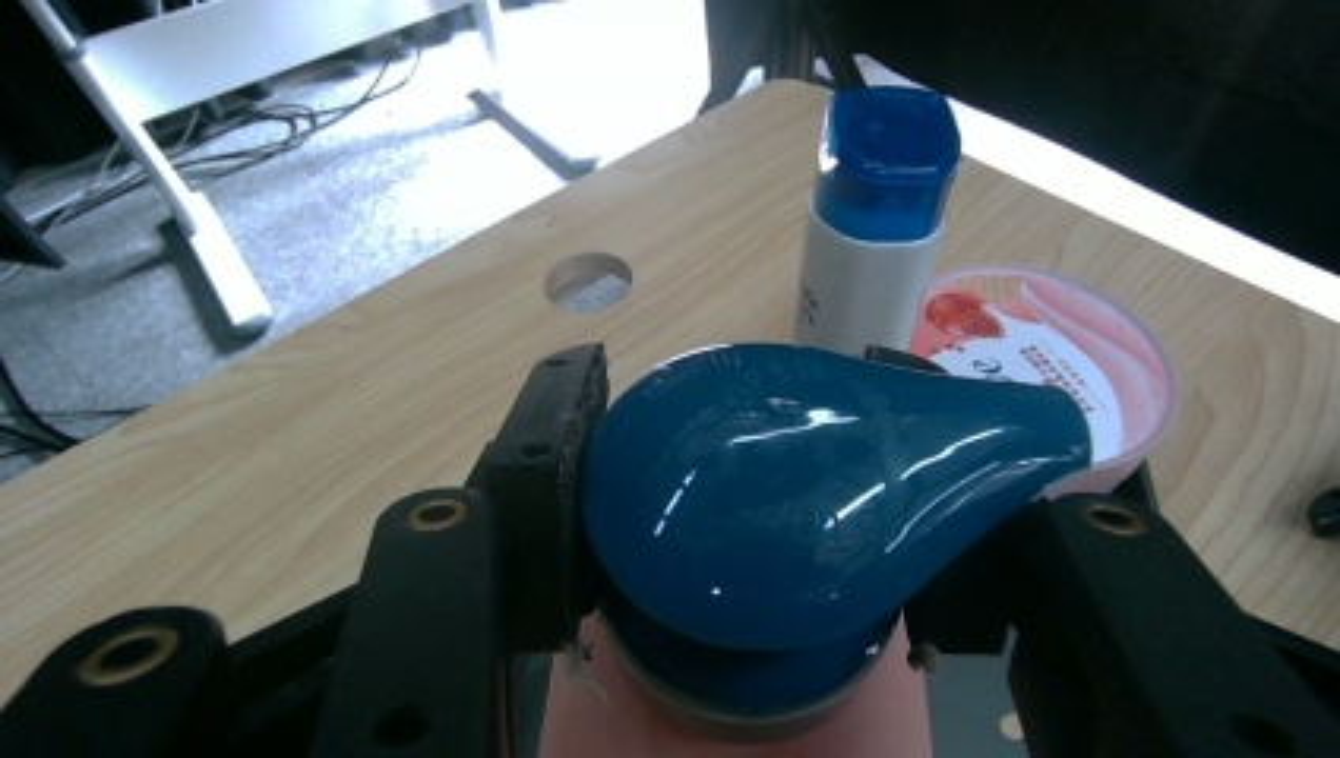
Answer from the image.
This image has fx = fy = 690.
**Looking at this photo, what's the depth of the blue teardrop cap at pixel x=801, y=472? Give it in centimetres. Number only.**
7.3

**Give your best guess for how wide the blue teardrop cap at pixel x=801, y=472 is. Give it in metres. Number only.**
0.032

